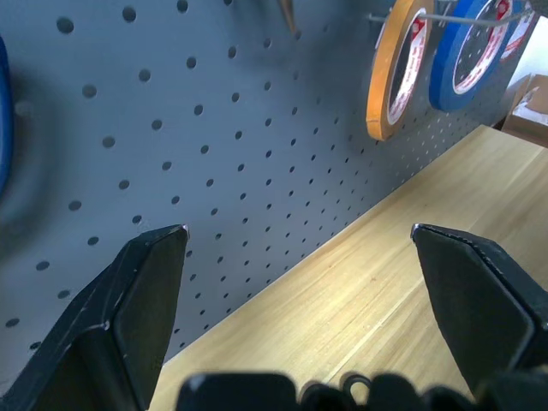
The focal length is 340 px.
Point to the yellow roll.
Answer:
(402,63)

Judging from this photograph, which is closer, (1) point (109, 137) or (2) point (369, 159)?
(1) point (109, 137)

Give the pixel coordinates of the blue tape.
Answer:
(473,51)

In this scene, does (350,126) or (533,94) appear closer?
(350,126)

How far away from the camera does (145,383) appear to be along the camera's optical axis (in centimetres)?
7.2

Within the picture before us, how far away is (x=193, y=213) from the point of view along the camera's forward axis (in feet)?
0.707

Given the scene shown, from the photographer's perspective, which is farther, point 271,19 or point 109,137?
point 271,19

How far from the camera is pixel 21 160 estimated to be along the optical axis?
133 millimetres

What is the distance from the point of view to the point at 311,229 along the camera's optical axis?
13.09 inches

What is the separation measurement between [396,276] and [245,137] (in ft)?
0.730

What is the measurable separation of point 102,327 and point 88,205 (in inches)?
4.80

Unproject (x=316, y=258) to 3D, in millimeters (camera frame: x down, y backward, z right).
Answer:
(53, -353, 45)

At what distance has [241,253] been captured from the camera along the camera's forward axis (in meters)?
0.272

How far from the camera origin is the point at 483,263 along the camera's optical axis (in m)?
0.074

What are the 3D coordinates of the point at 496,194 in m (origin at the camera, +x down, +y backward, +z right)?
(-0.017, -0.441, 0.295)

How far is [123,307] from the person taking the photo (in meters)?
0.065

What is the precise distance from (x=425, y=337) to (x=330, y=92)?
224 millimetres

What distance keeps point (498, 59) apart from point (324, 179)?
0.767 ft

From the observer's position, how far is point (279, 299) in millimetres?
318
